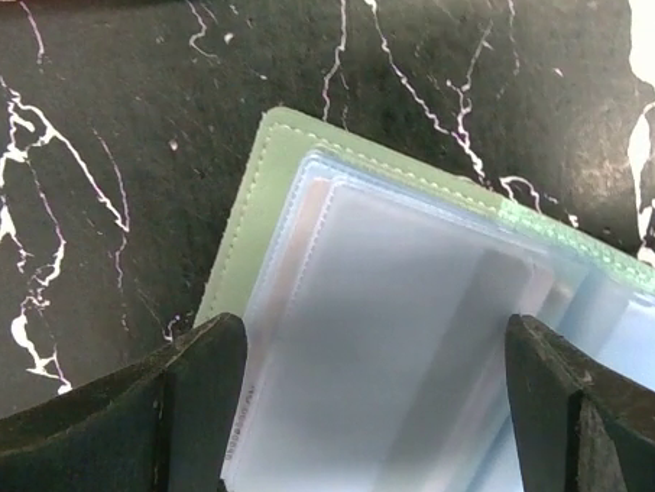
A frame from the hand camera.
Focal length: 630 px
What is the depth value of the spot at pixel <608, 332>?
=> ~6 in
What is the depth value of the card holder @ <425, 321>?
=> ~6 in
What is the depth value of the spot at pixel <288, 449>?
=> ~7 in
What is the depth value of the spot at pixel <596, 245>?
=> ~6 in
